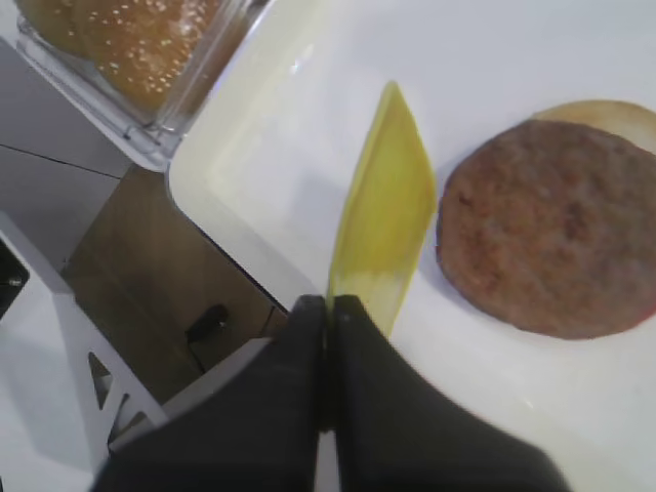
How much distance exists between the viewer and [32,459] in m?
0.520

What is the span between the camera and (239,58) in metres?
0.281

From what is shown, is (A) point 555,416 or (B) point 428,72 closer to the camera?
(A) point 555,416

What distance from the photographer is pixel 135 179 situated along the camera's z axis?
136.6cm

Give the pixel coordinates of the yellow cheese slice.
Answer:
[385,214]

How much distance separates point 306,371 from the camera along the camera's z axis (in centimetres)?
8.2

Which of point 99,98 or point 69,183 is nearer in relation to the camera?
point 99,98

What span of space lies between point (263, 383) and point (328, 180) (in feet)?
0.686

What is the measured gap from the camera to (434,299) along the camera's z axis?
0.830ft

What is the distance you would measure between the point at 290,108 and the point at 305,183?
4.7 cm

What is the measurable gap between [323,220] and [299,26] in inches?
4.54

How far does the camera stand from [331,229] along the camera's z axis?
0.905 feet

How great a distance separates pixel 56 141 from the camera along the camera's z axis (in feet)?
3.800

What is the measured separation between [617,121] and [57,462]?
569 millimetres

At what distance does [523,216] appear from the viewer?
0.208 metres

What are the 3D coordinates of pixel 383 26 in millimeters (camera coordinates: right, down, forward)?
(29, -113, 278)

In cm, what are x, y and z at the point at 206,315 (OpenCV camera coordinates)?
(-30.6, 20.9, 123.5)

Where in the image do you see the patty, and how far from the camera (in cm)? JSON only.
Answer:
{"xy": [547, 226], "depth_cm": 20.4}

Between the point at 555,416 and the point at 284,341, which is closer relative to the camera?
the point at 284,341
